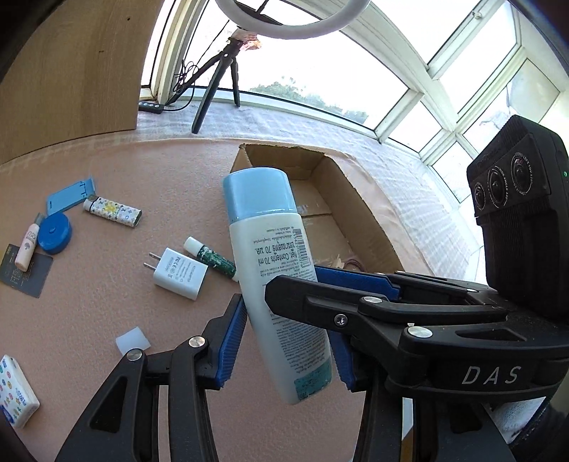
Input: What's the camera's distance to the small translucent cap located at (132, 341)?
Output: 0.14 m
Input: Give the depth of the patterned lighter located at (114, 212) relative to the camera.
Output: 0.19 m
Input: What depth does the camera see the white charger plug located at (180, 274) at?
Output: 0.19 m
Input: The point at (226, 81) is it farther from camera than the point at (214, 381)? Return a boolean.
Output: True
Input: Compute the depth of the point at (317, 418) in camera coordinates.
Output: 0.18 m
Input: How much distance separates the camera from the point at (182, 283)?
Output: 0.18 m
Input: What's the z-distance of the point at (384, 223) from the camera?
Output: 0.45 m
